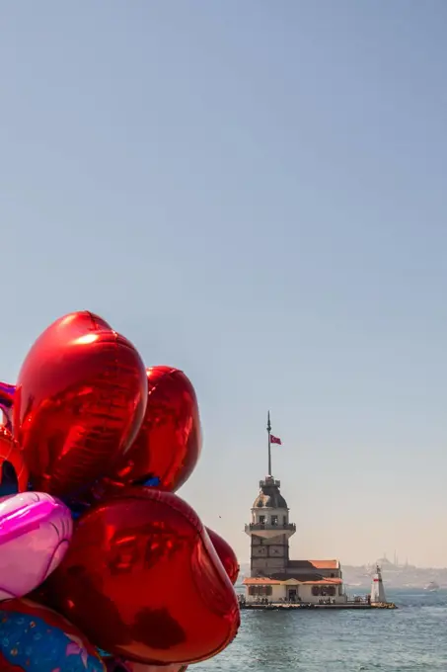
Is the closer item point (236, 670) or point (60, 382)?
point (60, 382)

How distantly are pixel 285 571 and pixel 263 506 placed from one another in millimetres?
5961

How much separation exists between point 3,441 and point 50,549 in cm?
78

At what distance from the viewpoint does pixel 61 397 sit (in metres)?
4.86

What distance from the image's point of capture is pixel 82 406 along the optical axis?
15.8 feet

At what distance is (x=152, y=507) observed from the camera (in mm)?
4715

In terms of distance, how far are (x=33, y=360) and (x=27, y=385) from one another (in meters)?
0.16

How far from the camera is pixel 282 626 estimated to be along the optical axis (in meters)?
58.0

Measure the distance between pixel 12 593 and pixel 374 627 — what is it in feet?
195

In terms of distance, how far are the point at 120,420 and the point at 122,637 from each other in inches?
44.6

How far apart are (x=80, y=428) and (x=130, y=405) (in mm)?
299

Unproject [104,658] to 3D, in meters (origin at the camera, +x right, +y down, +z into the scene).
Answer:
(-0.66, 1.79, 4.92)

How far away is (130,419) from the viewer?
491 centimetres

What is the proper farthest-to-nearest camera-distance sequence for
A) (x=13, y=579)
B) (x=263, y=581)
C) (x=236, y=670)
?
(x=263, y=581) → (x=236, y=670) → (x=13, y=579)

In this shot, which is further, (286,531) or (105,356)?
(286,531)

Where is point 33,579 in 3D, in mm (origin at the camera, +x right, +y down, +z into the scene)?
(-947, 1209, 4406)

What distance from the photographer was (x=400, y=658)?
37906mm

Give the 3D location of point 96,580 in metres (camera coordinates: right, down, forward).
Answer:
(-0.66, 1.26, 4.56)

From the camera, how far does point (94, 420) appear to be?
4805mm

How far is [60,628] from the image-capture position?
4492 millimetres

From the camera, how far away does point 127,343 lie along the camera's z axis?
5.05m

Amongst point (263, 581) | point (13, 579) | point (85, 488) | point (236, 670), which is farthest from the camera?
point (263, 581)

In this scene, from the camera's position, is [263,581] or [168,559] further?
[263,581]
